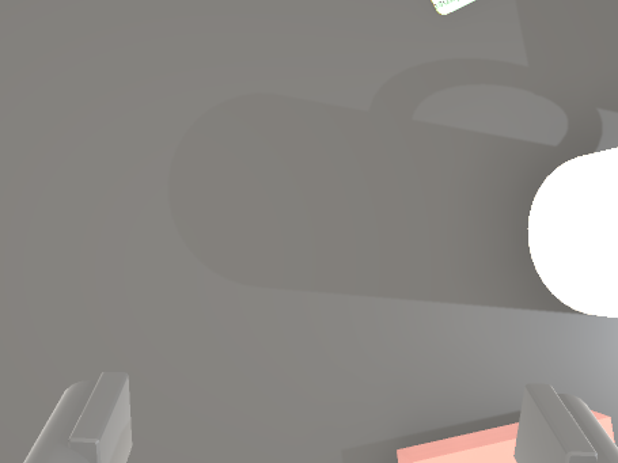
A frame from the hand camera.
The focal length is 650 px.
Find the distance between the spot at <184, 382> and the camera. The camera is 23.5 cm from the spot at <184, 382>.
how far away is the spot at <341, 454> from the camera in this shot I'd estimate 24.8 cm.
Find the distance between the spot at <435, 424> and the camera. The camera is 25.8 cm from the spot at <435, 424>.
For this image, determine the depth of the spot at <564, 254>. That's 25.0 cm.
distance camera the spot at <196, 460> Looks like 23.5 cm.
